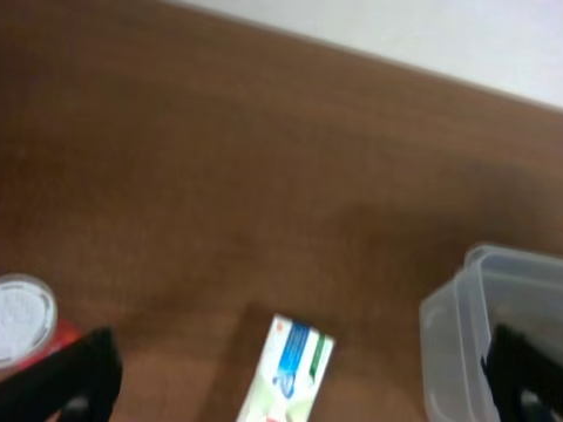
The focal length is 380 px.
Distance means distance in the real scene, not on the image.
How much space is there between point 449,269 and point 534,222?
0.15 meters

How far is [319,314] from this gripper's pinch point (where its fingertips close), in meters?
0.24

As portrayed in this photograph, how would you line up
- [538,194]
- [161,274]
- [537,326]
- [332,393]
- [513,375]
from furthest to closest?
[538,194]
[537,326]
[161,274]
[332,393]
[513,375]

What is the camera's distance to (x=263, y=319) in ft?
1.05

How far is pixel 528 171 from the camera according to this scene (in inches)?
18.57

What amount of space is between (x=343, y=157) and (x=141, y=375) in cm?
28.5

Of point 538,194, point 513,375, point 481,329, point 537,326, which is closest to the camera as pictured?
point 513,375

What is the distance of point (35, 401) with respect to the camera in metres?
0.07

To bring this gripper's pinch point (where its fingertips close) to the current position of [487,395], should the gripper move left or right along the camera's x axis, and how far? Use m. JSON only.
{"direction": "right", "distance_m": 0.123}

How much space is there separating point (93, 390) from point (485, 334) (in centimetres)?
23.9

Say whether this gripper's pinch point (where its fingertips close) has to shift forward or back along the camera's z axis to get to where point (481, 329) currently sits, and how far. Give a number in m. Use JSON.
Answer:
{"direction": "forward", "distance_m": 0.150}

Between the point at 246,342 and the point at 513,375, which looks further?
the point at 246,342

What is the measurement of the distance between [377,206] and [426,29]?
269 mm

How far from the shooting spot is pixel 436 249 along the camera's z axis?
0.39 metres

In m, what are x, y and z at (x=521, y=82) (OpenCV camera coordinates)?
(0.353, -0.189, 0.534)

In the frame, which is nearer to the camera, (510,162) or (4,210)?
(4,210)

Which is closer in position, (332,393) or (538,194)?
(332,393)

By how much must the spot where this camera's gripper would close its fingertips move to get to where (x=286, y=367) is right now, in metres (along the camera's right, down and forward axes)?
(-0.002, 0.079, 0.178)

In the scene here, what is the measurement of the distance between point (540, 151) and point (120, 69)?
1.774ft

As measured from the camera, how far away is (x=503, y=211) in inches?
16.88

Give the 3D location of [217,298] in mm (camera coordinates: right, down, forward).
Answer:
(-53, 73, 321)

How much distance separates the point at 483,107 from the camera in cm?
52.1

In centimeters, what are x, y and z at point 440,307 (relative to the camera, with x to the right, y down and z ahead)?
(13.3, 8.1, 31.1)

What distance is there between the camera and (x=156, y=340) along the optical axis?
0.974 ft

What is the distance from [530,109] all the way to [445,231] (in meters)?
0.30

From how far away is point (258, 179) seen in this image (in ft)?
1.27

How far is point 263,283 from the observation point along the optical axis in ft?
1.10
